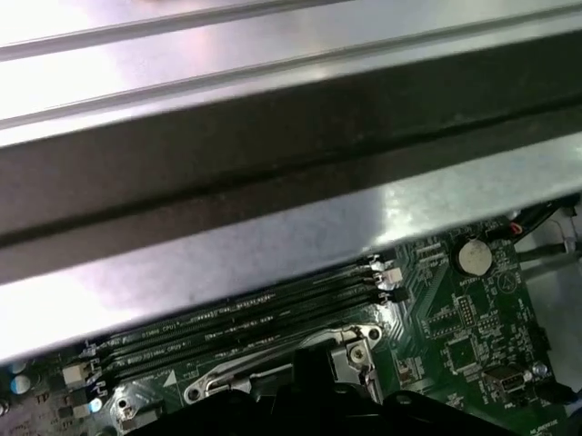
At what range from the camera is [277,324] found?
0.593 feet

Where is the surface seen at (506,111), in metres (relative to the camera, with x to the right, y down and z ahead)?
(0.024, -0.012, 0.039)

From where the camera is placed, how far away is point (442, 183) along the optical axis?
0.04 metres

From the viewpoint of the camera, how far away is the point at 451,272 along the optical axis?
0.20 m

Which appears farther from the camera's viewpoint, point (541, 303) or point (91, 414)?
point (541, 303)

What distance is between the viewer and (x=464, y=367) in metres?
0.20

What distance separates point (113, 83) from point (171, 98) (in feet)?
0.11

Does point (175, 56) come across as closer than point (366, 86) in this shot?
No

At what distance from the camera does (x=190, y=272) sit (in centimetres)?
3.4

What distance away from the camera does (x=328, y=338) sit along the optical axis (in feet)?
0.59

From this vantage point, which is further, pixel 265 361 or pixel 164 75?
pixel 164 75

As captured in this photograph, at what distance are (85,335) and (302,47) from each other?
0.727 feet

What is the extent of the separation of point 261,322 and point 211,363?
0.03m

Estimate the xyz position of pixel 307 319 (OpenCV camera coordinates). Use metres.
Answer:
(0.009, 0.049, 0.183)

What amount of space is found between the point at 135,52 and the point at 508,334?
26.6 cm

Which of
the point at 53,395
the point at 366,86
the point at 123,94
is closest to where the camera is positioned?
the point at 366,86

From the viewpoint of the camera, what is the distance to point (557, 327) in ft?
0.73

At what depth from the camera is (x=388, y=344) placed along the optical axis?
0.19m

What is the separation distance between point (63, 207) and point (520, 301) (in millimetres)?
236

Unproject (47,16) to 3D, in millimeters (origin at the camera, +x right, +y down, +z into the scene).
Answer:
(-134, -114, 197)

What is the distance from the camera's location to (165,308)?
0.109 ft

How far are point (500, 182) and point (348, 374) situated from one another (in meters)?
0.16

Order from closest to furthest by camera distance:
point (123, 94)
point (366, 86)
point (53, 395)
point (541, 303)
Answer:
point (366, 86) → point (53, 395) → point (123, 94) → point (541, 303)
